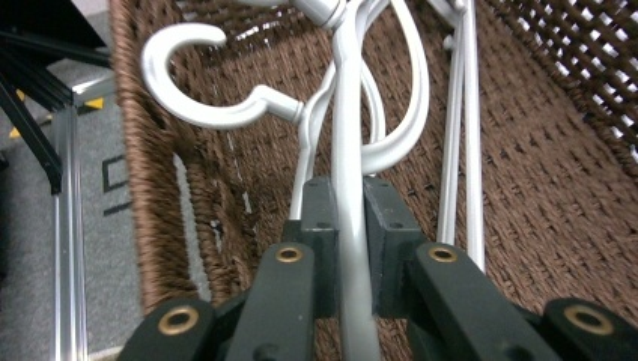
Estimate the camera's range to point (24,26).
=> 983 millimeters, roughly.
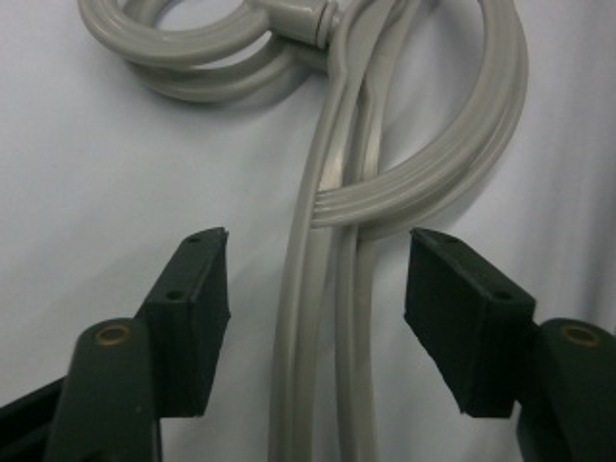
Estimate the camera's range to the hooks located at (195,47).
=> 117 millimeters, roughly.
